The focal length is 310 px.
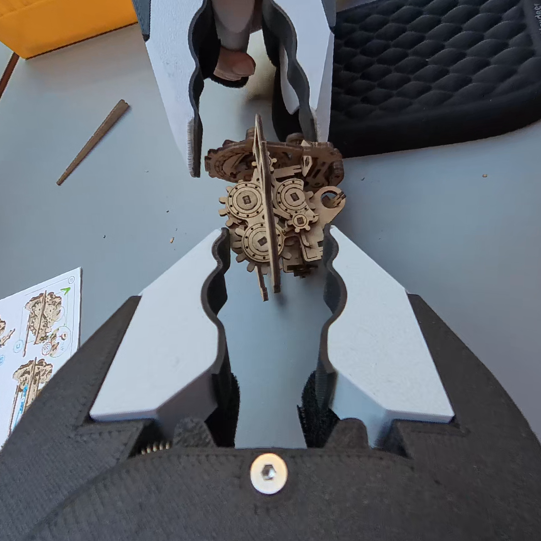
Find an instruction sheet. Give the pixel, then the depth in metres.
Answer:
(8, 388), 0.244 metres

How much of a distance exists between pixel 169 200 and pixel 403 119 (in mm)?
180

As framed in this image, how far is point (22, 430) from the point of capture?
0.063m

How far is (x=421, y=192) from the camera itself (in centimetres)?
18.5

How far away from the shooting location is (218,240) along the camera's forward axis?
12.1 cm

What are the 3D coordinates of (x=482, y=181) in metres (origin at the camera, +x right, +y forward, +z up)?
(0.124, 0.175, 0.053)

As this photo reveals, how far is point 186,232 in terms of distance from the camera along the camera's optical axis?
0.236m

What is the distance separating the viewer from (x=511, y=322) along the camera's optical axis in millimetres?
151

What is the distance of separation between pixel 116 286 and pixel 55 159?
0.182m

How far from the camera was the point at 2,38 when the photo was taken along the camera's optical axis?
1.263 feet

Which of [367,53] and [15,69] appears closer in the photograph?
[367,53]

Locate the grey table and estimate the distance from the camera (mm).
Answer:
(469, 267), 164 mm

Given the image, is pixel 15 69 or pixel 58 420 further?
pixel 15 69

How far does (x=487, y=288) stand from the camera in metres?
0.159

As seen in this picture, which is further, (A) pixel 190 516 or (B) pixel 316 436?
(B) pixel 316 436

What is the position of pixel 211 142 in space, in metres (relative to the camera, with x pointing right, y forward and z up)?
(-0.049, 0.257, 0.109)

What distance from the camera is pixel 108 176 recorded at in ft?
0.937

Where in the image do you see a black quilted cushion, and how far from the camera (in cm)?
[449,59], 18.5 cm

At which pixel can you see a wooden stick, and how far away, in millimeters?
(92,143), 304 millimeters

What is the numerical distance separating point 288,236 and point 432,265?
0.086m

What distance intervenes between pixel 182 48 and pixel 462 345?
0.544ft
